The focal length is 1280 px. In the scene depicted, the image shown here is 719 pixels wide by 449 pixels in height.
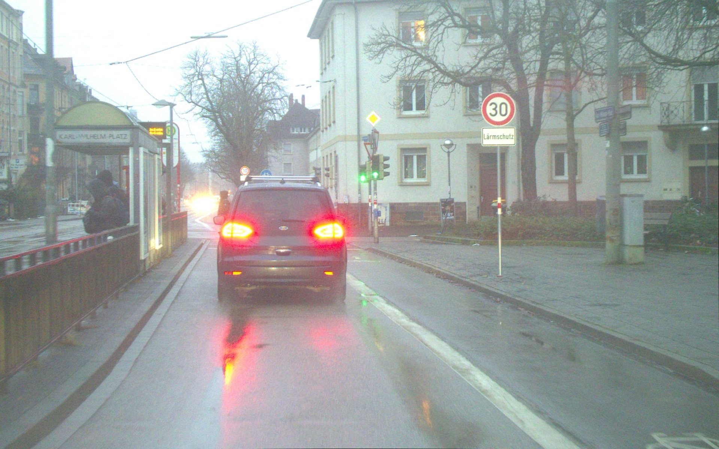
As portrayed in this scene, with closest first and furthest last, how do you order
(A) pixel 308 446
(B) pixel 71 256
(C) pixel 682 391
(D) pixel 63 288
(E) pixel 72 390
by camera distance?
(A) pixel 308 446, (E) pixel 72 390, (C) pixel 682 391, (D) pixel 63 288, (B) pixel 71 256

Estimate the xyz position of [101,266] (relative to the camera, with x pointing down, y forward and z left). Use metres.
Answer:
(0.52, 14.44, 2.87)

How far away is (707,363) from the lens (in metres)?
11.5

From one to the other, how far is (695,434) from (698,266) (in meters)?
14.5

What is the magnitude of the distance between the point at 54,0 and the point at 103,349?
329 cm

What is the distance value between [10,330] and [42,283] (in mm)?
1414

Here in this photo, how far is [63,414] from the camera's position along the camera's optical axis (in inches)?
335

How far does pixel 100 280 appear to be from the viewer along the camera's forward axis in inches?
564

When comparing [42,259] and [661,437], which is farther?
[42,259]

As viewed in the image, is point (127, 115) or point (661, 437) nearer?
point (661, 437)

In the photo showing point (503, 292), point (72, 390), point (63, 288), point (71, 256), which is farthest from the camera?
point (503, 292)

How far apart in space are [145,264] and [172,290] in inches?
39.8

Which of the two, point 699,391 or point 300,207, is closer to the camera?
point 699,391

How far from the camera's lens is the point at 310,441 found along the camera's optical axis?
8.23 meters

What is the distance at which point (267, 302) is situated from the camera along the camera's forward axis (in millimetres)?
17233

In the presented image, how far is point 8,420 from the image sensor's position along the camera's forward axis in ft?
26.2

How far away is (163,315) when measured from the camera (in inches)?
637

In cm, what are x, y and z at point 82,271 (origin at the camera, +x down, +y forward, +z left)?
(51, 1283, 275)

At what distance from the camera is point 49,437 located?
316 inches

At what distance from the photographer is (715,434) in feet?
28.1

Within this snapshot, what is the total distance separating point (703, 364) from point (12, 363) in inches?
234

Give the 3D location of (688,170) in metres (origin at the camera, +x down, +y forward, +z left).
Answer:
(-1.99, 51.66, -13.34)

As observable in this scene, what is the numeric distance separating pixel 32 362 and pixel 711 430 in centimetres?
495
